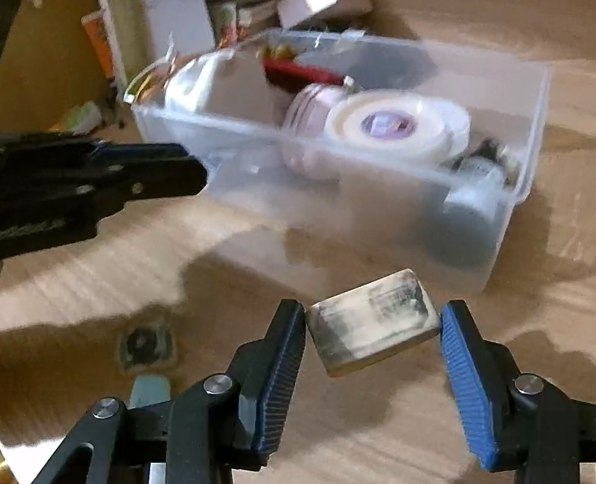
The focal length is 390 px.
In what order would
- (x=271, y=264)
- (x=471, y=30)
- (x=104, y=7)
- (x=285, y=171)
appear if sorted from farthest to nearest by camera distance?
1. (x=104, y=7)
2. (x=471, y=30)
3. (x=271, y=264)
4. (x=285, y=171)

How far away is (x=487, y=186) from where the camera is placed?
0.138 m

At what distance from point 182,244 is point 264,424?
199mm

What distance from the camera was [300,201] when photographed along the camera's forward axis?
0.726 feet

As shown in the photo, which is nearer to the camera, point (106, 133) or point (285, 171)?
point (285, 171)

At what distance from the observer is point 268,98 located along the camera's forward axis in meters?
0.232

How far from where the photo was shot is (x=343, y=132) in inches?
7.64

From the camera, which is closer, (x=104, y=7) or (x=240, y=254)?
(x=240, y=254)

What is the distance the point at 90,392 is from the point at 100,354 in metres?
0.025

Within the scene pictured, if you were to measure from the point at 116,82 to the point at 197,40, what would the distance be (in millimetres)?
186

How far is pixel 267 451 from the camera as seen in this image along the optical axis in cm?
7.3

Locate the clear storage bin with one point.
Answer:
[526,150]

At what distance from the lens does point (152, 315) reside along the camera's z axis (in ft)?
0.717

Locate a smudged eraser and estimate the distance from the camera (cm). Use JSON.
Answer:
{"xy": [372, 329], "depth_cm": 11.6}

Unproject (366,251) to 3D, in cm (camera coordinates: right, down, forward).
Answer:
(3.9, 0.5, 21.9)

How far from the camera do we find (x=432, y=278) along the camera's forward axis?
200 millimetres

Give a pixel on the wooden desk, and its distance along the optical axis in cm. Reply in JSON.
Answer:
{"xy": [594, 351], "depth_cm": 14.5}

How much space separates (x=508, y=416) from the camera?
0.065 meters

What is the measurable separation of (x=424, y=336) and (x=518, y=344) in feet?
0.278

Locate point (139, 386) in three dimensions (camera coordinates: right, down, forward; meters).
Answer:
(-0.081, 0.071, 0.172)
